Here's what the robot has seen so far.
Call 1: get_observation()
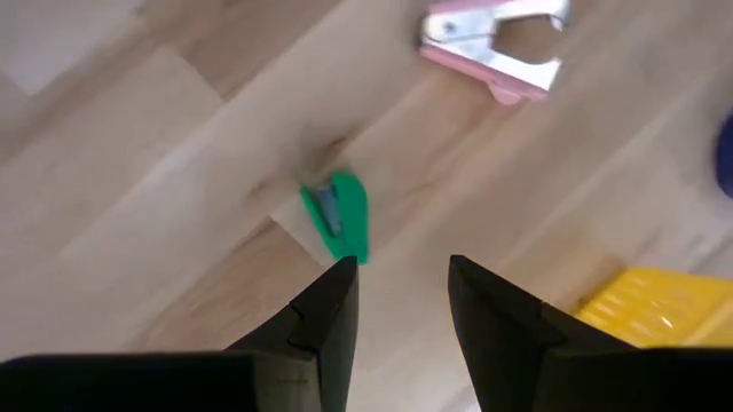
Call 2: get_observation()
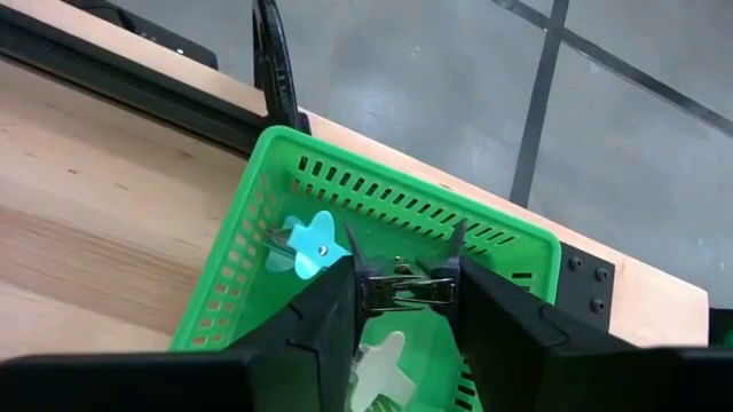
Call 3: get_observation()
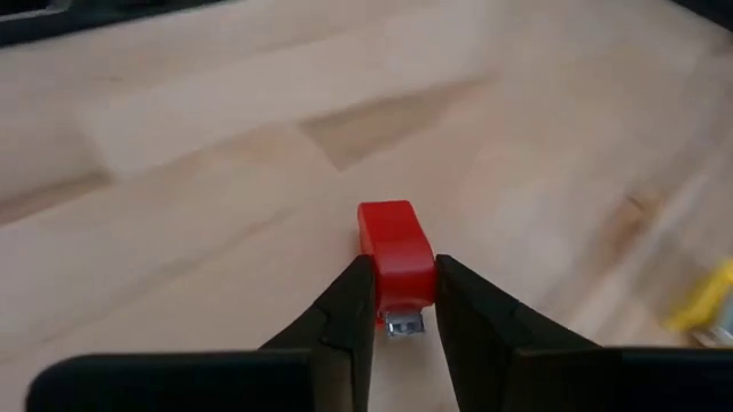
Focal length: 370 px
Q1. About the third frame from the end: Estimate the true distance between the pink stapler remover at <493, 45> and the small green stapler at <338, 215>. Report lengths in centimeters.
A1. 9.2

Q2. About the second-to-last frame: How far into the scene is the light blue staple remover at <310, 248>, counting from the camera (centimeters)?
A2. 18.4

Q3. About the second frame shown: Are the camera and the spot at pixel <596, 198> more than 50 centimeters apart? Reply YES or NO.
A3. YES

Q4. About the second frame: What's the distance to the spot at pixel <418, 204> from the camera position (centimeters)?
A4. 18.4

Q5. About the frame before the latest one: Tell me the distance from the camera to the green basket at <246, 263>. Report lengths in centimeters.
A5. 17.5

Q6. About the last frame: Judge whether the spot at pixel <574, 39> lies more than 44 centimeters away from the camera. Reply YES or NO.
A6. NO

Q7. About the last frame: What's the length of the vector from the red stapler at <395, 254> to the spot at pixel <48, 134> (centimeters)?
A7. 14.6

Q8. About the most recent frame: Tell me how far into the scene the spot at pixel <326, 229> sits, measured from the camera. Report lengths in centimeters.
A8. 13.6

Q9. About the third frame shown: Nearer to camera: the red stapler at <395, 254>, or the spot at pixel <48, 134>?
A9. red stapler at <395, 254>

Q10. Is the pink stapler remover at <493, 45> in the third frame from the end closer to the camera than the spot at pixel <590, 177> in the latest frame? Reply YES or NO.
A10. YES

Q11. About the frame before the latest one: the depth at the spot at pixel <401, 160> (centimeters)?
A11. 23.5

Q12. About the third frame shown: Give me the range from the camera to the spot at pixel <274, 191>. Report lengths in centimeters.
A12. 14.3

